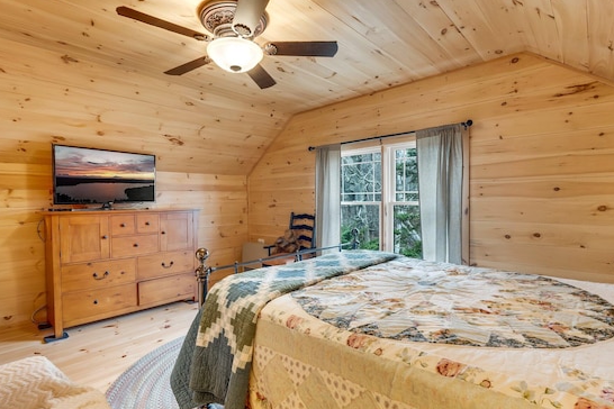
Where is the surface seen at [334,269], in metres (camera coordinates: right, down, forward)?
(0.19, 0.45, 2.25)

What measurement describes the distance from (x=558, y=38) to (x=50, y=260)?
15.2 ft

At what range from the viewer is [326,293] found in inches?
69.4

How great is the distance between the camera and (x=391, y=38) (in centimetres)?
251

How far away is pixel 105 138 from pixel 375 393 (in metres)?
3.69

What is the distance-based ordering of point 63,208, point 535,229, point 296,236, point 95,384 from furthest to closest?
point 296,236 > point 63,208 > point 535,229 > point 95,384

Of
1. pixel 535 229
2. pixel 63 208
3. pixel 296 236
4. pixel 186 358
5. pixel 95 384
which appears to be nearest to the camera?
pixel 186 358

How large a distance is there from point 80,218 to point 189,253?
126cm

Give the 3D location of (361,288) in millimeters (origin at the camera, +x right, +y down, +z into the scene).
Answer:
(316, 489, 1874)

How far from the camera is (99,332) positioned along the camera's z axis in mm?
3121

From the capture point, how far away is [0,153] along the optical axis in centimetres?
303

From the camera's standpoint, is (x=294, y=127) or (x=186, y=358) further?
(x=294, y=127)

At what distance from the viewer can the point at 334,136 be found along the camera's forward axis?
13.9 ft

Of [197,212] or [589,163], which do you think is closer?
[589,163]

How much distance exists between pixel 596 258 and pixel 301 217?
10.1 ft

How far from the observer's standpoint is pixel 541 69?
9.12 feet

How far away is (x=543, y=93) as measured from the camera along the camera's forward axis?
278cm

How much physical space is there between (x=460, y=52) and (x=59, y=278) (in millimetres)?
4166

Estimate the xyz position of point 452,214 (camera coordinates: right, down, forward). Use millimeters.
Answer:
(1429, 96, 3184)

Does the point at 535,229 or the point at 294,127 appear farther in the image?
the point at 294,127

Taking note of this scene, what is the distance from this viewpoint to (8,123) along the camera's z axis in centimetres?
287

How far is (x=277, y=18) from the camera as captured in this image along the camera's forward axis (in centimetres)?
219

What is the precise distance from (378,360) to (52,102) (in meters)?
3.49
